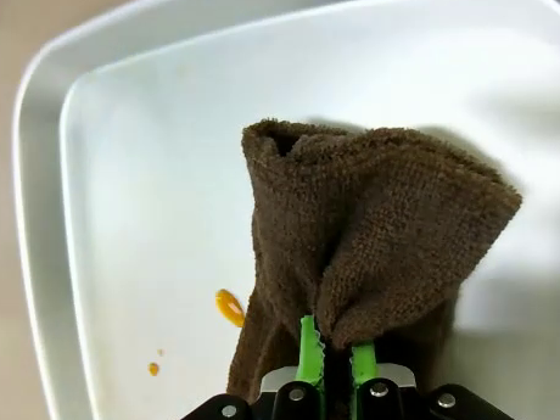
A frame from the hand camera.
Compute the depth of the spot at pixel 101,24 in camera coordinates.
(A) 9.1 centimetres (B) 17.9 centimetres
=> B
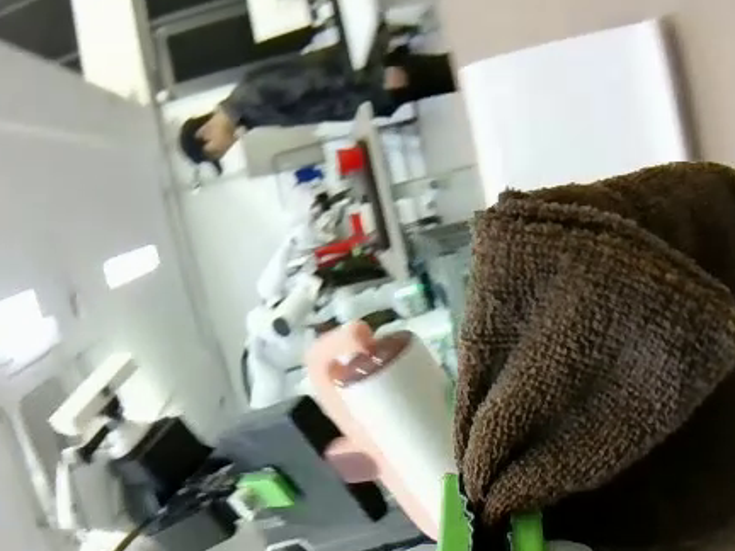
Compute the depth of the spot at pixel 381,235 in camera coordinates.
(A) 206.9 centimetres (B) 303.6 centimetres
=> A
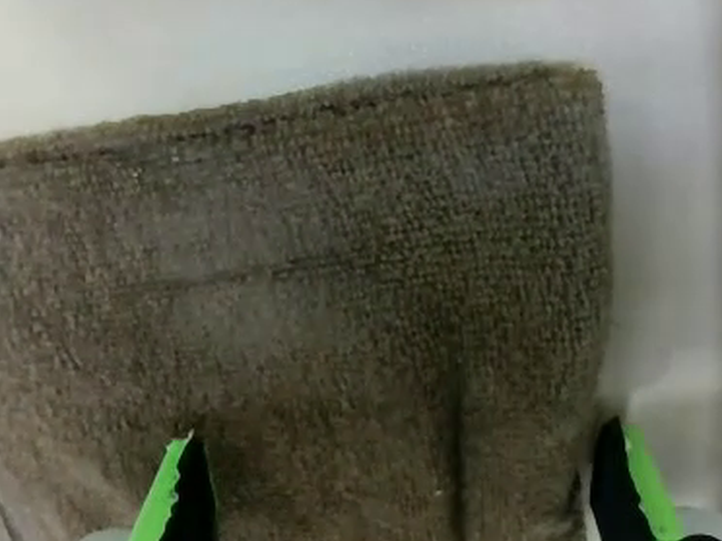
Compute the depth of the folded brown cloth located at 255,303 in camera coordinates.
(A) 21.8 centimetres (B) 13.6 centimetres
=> B
